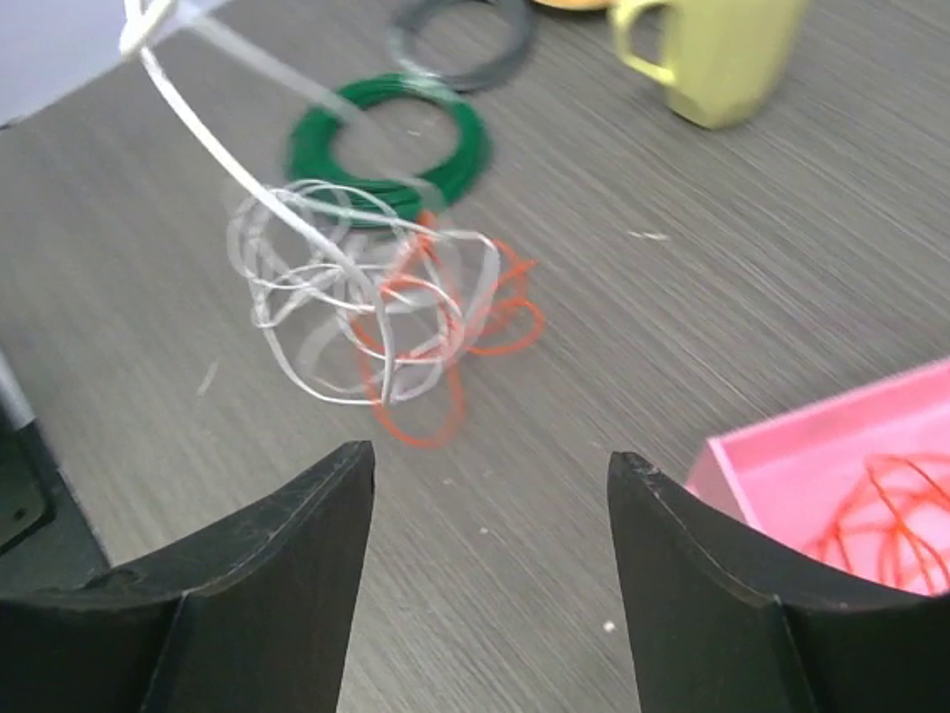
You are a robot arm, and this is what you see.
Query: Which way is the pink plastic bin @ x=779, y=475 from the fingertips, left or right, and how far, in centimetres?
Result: Approximately 14.9 cm to the right.
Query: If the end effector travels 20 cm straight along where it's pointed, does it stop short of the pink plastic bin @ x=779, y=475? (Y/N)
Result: N
